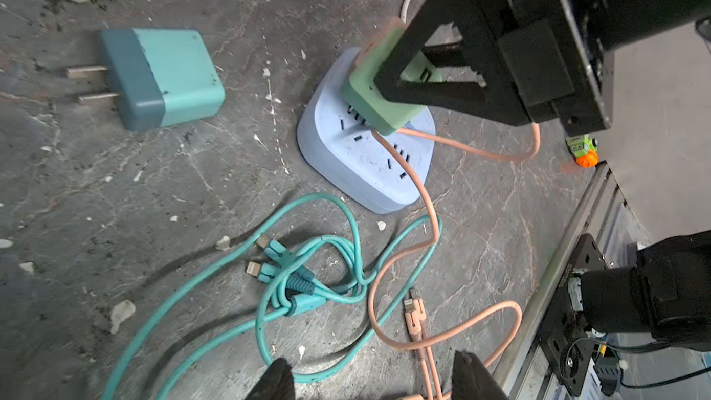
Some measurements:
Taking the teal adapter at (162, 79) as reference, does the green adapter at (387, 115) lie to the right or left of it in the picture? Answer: right
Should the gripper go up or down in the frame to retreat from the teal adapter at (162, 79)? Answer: down
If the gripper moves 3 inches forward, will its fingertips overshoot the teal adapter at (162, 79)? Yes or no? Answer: no
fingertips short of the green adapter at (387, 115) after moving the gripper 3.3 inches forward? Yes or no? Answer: yes
